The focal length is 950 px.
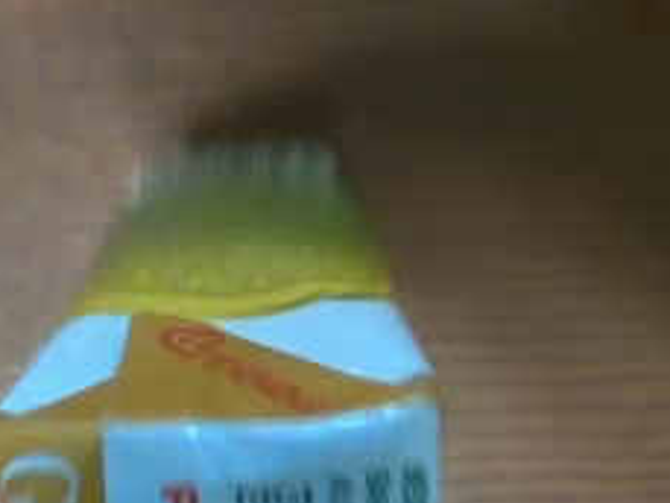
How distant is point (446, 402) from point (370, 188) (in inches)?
2.06

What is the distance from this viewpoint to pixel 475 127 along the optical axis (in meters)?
0.23

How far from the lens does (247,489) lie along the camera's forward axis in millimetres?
65

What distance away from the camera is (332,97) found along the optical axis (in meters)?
0.23

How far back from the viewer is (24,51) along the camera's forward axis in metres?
0.22

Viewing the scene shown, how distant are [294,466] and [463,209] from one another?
166 mm

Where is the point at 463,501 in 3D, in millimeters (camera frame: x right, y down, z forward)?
(29, 58, 220)

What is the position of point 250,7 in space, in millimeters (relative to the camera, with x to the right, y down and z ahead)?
(-21, -57, 227)

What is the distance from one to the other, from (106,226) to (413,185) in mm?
72

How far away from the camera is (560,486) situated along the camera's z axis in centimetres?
22.2

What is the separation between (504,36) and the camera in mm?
231

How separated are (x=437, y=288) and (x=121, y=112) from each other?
0.277 feet

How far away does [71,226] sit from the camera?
21.9 centimetres

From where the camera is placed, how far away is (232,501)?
0.213ft

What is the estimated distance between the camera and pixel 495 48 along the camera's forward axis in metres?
0.23

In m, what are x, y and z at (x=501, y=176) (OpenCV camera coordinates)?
(0.038, -0.017, 0.228)

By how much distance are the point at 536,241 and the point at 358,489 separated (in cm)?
16.7

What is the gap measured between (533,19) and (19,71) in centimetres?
12.1
